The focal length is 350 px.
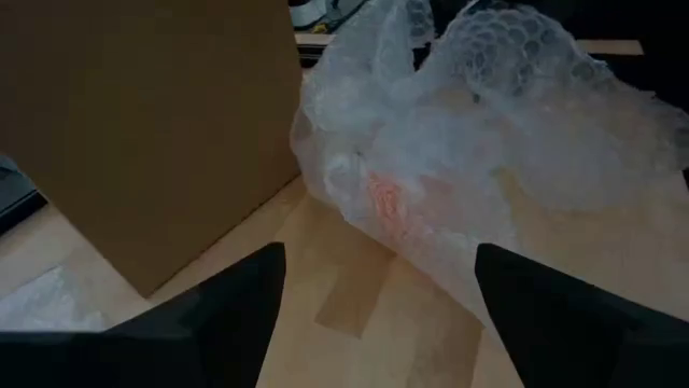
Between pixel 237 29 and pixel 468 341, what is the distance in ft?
1.022

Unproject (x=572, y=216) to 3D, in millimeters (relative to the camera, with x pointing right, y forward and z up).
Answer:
(224, 345, -18)

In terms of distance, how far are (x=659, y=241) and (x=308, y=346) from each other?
32.4cm

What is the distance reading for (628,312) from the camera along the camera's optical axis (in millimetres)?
64

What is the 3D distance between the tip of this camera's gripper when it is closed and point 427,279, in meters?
0.216

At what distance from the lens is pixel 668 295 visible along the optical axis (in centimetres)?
27.4

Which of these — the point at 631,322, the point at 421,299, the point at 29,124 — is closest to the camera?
the point at 631,322

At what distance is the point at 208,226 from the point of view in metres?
0.354

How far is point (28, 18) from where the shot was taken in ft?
0.637

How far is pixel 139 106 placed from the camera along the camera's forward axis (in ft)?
0.839

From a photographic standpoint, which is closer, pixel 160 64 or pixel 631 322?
pixel 631 322

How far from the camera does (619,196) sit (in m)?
0.355

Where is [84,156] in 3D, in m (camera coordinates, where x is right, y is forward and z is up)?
(-0.185, 0.243, 0.029)

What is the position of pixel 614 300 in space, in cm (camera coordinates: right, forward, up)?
(5.4, 7.0, -2.1)

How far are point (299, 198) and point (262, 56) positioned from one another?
0.160 meters

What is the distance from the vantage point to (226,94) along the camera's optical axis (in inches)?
12.10

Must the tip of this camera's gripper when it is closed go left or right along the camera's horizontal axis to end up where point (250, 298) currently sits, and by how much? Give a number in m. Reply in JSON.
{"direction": "left", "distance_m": 0.032}

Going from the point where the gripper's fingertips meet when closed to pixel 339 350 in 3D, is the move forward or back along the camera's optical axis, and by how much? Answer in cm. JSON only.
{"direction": "forward", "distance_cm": 16.2}

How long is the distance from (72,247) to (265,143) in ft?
0.837

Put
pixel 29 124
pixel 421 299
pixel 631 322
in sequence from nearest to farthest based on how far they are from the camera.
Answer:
pixel 631 322
pixel 29 124
pixel 421 299

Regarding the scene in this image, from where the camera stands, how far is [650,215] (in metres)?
0.332

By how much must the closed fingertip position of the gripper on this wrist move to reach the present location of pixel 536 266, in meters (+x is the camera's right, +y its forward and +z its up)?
(0.038, -0.022, 0.002)

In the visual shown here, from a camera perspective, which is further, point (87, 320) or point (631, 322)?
point (87, 320)

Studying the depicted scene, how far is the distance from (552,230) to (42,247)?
0.557 metres

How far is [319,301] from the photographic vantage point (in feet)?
1.004

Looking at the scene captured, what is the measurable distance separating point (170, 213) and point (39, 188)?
98mm

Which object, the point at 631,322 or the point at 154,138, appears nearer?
the point at 631,322
